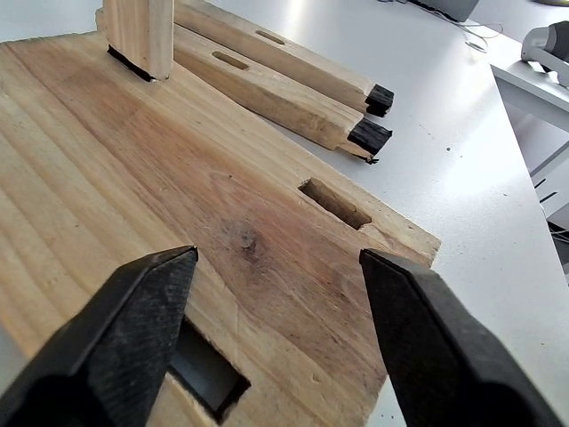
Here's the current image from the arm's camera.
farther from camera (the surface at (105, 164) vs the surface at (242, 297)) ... The surface at (105, 164).
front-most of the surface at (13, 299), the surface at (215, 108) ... The surface at (13, 299).
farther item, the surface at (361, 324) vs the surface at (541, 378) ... The surface at (541, 378).
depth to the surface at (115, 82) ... 15.4 cm.
